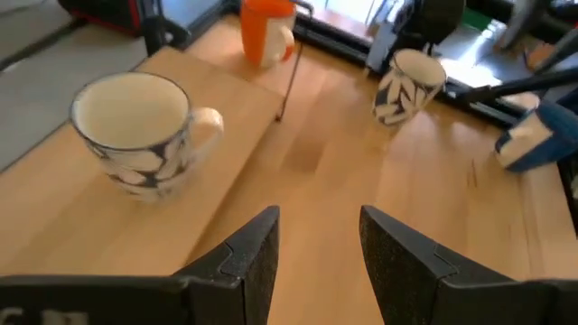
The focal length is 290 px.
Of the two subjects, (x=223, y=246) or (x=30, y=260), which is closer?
(x=223, y=246)

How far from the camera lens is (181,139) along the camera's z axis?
237mm

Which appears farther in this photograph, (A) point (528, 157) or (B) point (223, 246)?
(A) point (528, 157)

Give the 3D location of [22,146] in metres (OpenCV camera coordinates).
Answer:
(-1.111, -0.078, 1.192)

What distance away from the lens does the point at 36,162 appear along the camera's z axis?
11.38 inches

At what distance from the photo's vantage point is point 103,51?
1598 millimetres

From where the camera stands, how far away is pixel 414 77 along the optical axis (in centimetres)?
43.9

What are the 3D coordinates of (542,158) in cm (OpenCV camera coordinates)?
(39.9, -1.1, 46.0)

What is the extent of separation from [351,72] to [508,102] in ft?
1.095

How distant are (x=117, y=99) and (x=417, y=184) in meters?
0.405

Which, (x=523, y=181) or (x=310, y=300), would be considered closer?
(x=310, y=300)

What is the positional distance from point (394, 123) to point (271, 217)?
1.448ft

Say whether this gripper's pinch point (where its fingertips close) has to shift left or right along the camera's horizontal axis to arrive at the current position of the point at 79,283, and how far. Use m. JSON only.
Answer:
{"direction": "left", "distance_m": 0.035}

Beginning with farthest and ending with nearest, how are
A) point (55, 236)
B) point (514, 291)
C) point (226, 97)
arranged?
point (226, 97)
point (55, 236)
point (514, 291)

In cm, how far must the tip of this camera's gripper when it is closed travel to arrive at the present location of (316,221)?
27.0

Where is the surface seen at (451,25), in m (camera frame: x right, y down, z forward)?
(0.258, -0.226, 0.469)

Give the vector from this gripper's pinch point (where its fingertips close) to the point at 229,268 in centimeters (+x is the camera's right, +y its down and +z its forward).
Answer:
(-2.3, 0.2, -4.9)

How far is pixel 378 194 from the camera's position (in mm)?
421

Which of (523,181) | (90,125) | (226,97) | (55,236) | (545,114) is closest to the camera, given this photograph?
(90,125)

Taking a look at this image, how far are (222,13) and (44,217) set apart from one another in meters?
0.478

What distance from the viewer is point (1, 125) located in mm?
1223

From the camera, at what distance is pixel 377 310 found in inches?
12.92

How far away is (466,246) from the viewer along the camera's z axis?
404 millimetres

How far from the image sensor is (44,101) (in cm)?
133.5

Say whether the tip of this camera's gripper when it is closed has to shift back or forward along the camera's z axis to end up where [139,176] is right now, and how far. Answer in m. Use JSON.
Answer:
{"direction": "forward", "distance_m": 0.129}

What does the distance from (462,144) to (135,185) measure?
1.721 feet

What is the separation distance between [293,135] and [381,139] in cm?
15.2
